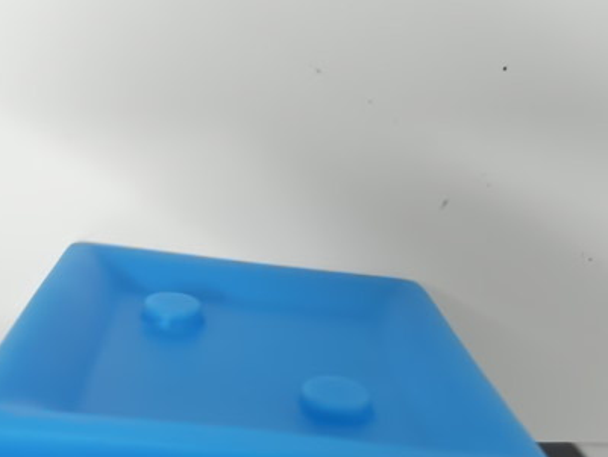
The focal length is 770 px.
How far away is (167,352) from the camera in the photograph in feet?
0.28

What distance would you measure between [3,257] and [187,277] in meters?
0.03

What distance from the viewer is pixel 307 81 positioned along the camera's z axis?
0.11 metres

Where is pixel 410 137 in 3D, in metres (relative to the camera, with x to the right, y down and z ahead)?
(0.015, -0.013, 0.111)

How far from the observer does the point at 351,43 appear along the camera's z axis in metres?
0.11

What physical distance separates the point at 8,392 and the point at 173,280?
1.41 inches

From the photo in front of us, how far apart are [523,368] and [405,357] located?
3.6 cm

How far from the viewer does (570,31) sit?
10.9 cm

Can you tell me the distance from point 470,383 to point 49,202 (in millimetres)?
63

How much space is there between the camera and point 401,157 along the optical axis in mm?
111

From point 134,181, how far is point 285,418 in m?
0.05

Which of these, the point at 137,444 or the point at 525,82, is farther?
the point at 525,82

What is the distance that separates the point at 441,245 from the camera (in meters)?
0.12

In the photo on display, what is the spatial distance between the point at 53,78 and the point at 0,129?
11mm

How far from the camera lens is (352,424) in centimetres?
7.6

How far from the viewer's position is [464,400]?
0.08 metres

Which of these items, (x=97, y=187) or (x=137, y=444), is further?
(x=97, y=187)

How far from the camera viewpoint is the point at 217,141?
0.11m

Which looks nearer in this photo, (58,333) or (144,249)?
(58,333)

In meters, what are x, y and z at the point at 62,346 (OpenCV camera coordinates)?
(-0.026, 0.013, 0.081)

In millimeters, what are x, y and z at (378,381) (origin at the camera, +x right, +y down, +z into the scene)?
(8, 17, 86)
